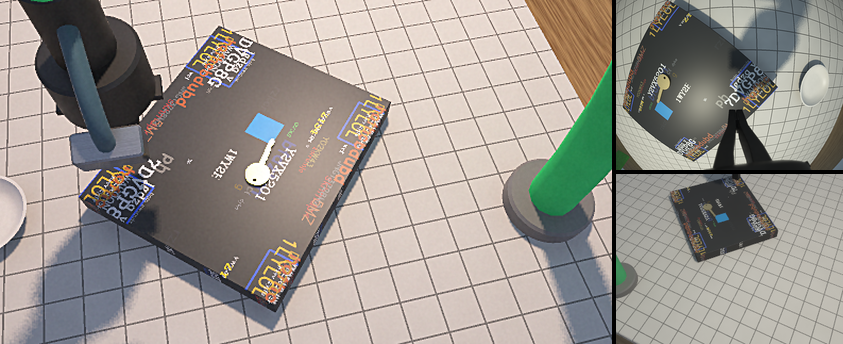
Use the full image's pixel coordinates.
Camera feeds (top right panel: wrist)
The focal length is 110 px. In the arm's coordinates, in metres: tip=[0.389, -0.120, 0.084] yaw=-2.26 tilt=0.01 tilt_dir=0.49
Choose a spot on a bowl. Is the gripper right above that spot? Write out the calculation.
Bowl: pixel (814, 85)
Going straight down, the gripper lands at: (734, 102)
Offset right in the image ≈ 0.176 m
Offset up in the image ≈ 0.019 m
Image right, in the arm's axes = (cos(yaw), sin(yaw)) = (cos(-2.26), sin(-2.26)) = (-0.636, -0.772)
Image up, in the arm's axes = (-sin(yaw), cos(yaw)) = (0.772, -0.636)
Move = offset right × image right + offset up × image up = 0.176 × (-0.636, -0.772) + 0.019 × (0.772, -0.636) = (-0.097, -0.148) m
Target = tip + move = (0.389, -0.120) + (-0.097, -0.148) = (0.292, -0.268) m
Length of the move = √((-0.097)² + (-0.148)²) = 0.177 m
Lined up (within 0.02 m)? 0.177 ≥ 0.02, so no
